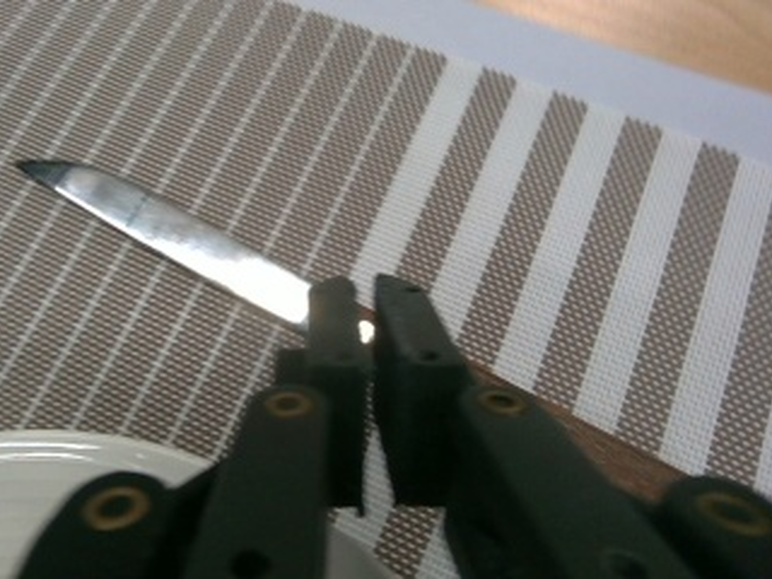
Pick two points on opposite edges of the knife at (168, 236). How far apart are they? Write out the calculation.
Physical size ≈ 1.4 cm
Edges: (160, 252), (183, 210)
Size in pixels = √((183 − 160)² + (252 − 210)²) = 48 px
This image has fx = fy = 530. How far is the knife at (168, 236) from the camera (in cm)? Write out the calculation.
Depth = focal length × physical size / size in pixels = 530 × 1.4 / 48 = 15.5 cm
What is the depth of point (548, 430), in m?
0.07
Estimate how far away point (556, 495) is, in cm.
5.5
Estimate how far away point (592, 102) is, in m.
0.16
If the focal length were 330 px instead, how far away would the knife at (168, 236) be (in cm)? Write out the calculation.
Depth = focal length × physical size / size in pixels = 330 × 1.4 / 48 = 9.6 cm
